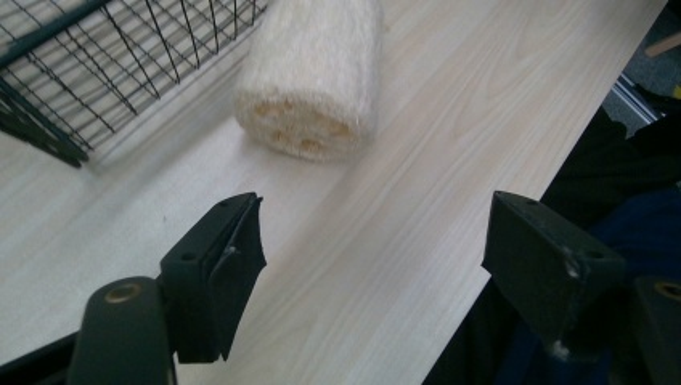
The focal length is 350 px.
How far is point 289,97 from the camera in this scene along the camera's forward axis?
13.9 centimetres

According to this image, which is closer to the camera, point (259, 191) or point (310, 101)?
point (310, 101)

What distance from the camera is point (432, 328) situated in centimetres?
19.9

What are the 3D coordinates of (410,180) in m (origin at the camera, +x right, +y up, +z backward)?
(0.042, 0.007, -0.210)

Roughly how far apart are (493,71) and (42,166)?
10.54 inches

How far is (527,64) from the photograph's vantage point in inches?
9.74

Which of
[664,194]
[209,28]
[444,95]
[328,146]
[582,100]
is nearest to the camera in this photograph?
[328,146]

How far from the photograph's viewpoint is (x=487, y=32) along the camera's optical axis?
243 mm

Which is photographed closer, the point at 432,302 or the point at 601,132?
the point at 432,302

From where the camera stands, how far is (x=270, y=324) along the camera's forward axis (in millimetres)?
178

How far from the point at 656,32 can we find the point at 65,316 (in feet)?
5.131

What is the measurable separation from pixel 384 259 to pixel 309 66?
0.113 meters

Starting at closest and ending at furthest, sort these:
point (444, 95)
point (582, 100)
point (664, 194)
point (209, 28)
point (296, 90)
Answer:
point (296, 90) < point (209, 28) < point (444, 95) < point (582, 100) < point (664, 194)

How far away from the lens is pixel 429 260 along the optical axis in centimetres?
20.5

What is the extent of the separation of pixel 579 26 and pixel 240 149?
0.891 feet

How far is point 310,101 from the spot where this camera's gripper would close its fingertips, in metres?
0.055

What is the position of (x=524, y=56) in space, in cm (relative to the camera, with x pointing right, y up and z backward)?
(13.2, 9.8, -24.8)

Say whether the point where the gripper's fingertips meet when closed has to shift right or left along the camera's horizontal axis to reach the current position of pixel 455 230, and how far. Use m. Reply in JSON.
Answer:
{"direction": "right", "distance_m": 0.060}

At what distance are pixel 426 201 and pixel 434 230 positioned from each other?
0.059ft

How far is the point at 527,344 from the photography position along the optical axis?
262mm

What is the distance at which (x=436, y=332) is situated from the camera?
0.199 meters

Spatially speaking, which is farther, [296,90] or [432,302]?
[432,302]

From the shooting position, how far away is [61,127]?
6.58 inches

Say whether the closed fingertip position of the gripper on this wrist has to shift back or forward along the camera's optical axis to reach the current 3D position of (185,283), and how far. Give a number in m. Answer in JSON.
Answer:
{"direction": "back", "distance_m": 0.046}

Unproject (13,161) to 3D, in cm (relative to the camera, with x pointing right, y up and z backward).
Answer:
(-15.3, 1.5, -16.1)

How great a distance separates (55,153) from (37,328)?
79 mm

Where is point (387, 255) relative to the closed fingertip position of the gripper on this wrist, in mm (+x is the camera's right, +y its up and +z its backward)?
(17, -29, -86)
